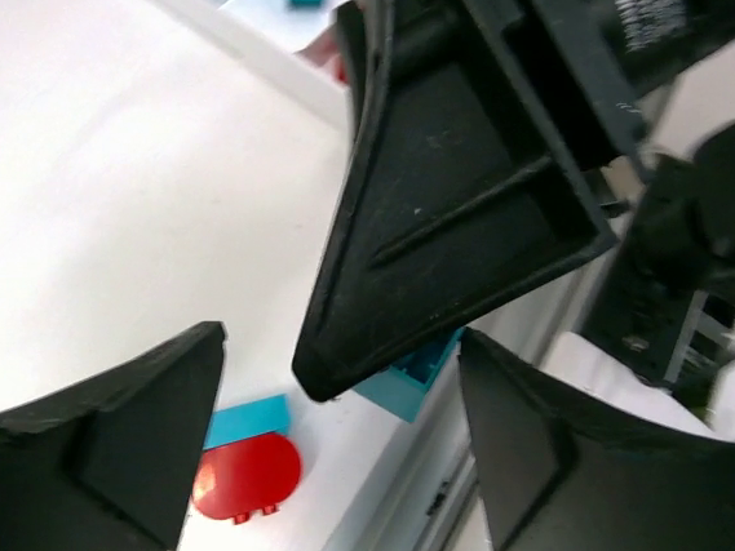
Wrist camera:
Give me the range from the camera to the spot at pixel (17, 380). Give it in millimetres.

301 mm

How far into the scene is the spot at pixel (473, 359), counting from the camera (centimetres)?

13.3 cm

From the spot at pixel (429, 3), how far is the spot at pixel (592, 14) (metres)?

0.043 m

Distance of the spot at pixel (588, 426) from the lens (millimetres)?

77 mm

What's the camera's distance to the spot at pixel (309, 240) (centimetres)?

36.9 cm

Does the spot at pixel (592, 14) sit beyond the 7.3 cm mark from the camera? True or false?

true

